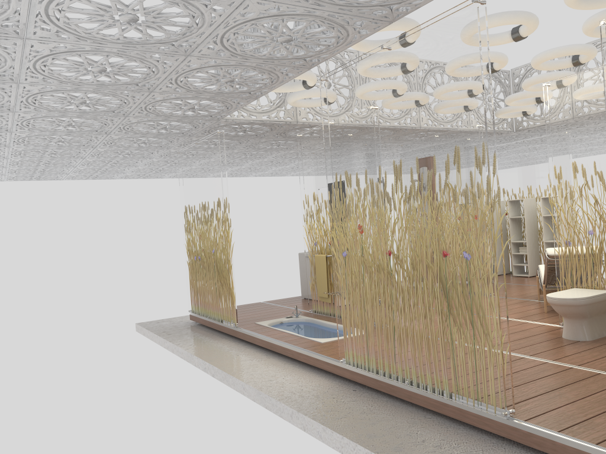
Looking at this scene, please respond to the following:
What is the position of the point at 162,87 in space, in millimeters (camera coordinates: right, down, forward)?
(-1435, -1429, 5360)

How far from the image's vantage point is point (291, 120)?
7.77 metres

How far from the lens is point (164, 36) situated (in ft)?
13.2

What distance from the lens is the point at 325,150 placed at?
4743 millimetres

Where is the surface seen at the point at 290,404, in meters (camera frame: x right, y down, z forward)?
(-0.10, 1.44, 4.28)

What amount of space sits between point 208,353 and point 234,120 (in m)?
3.17

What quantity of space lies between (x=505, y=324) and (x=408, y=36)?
2.09 metres

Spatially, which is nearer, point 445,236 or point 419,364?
point 445,236

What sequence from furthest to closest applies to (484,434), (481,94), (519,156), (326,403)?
(519,156)
(326,403)
(484,434)
(481,94)

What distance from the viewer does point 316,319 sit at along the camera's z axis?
7.02m

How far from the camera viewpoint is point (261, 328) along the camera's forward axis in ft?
22.0

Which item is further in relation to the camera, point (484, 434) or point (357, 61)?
point (357, 61)

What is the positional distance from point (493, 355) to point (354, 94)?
229cm

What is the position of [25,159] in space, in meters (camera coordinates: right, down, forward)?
(-4.94, -1.20, 9.34)

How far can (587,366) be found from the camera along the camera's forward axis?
164 inches

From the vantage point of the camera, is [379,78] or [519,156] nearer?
[379,78]

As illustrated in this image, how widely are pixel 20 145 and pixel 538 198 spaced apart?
8.97 meters

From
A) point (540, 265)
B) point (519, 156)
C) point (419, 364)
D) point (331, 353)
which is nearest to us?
point (419, 364)

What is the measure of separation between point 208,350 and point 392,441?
3443mm

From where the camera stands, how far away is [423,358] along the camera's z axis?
12.5ft

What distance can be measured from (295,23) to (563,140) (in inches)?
118

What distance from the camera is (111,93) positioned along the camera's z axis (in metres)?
5.45

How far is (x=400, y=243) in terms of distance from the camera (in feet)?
12.9
